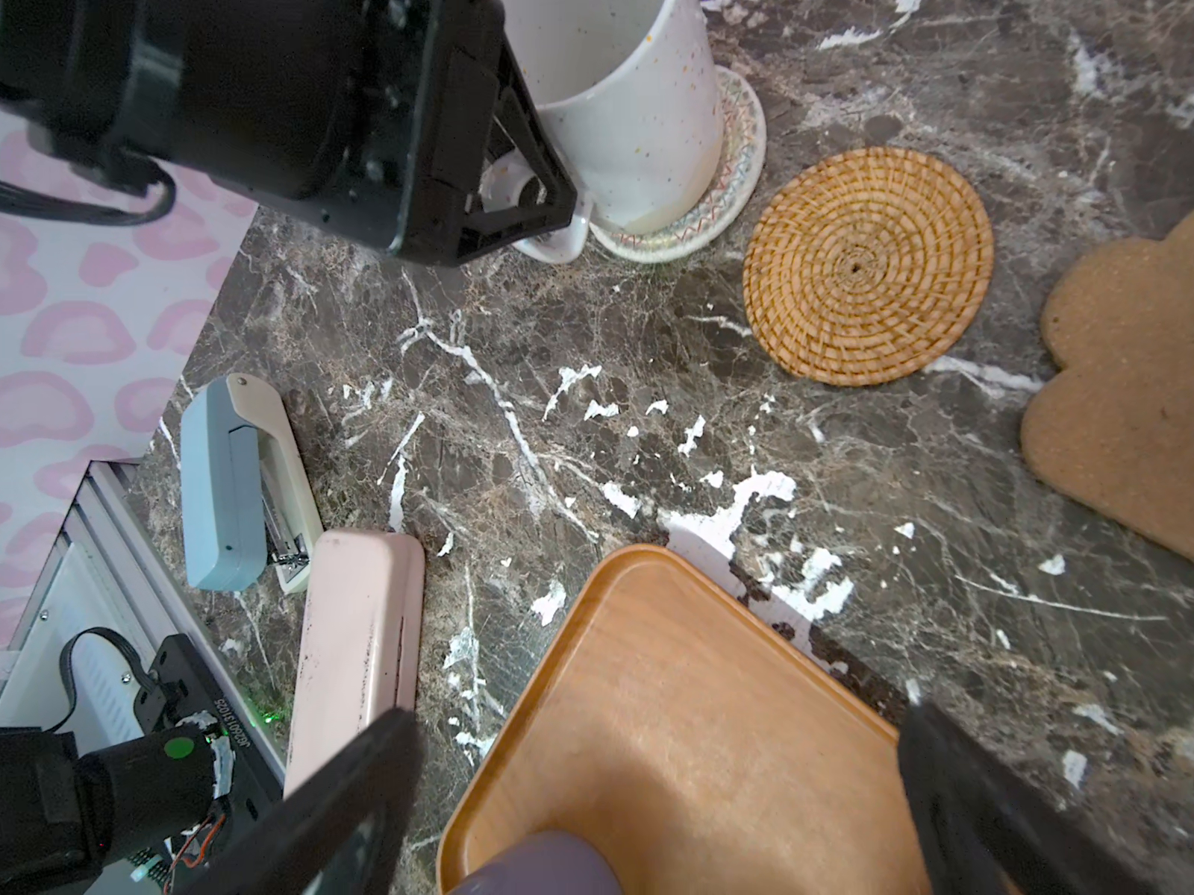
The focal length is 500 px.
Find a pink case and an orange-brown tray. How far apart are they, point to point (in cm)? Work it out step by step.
Pink case: pixel (369, 567), depth ≈ 28.9 cm
Orange-brown tray: pixel (683, 743), depth ≈ 23.7 cm
Difference across the image ≈ 18.9 cm
Depth difference = 28.9 − 23.7 = 5.2 cm
Straight-line distance = √(difference across the image² + depth difference²) = √(18.9² + 5.2²) = 19.6 cm
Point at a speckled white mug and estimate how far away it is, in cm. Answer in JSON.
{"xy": [653, 60], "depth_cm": 17.7}
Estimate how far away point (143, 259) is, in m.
0.442
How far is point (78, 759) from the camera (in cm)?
29.7
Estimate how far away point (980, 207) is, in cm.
21.5
